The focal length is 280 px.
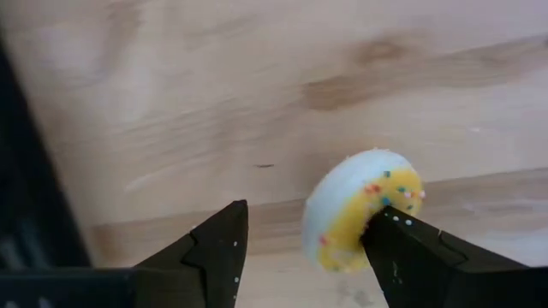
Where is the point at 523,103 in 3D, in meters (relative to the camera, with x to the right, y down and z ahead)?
(0.092, -0.020, 0.102)

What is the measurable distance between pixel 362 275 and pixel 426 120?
76 mm

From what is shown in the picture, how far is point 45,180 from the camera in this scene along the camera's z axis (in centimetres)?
12.7

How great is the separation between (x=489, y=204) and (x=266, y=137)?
0.318 feet

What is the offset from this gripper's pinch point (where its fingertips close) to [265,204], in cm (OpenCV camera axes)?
(-1.5, 0.2, 1.5)

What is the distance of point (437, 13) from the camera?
97mm

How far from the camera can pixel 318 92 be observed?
0.108 m

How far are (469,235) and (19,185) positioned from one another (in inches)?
7.78

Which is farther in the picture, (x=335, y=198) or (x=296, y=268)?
(x=296, y=268)

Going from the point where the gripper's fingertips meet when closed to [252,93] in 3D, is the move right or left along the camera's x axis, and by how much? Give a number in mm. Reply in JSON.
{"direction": "left", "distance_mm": 20}

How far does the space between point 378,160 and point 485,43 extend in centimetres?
5.8

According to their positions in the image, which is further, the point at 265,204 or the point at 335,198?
the point at 265,204

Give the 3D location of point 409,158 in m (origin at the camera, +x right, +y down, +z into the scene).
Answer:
(0.054, 0.001, 0.112)

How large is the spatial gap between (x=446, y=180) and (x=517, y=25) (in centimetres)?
6.0

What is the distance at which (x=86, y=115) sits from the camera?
0.120 meters

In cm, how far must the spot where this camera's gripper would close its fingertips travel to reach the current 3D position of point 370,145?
3.7

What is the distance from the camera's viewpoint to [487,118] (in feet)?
0.344

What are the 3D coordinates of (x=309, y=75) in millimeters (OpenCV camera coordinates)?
(13, -31, 107)

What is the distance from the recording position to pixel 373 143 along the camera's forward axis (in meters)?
0.112

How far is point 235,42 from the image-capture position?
10.6cm

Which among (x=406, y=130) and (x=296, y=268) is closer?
(x=406, y=130)

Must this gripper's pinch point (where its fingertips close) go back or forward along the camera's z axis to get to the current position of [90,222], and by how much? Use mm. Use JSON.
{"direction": "forward", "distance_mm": 27}

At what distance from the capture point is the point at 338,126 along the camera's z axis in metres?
0.111

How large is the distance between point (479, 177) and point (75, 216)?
0.609ft

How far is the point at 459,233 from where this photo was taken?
119 millimetres
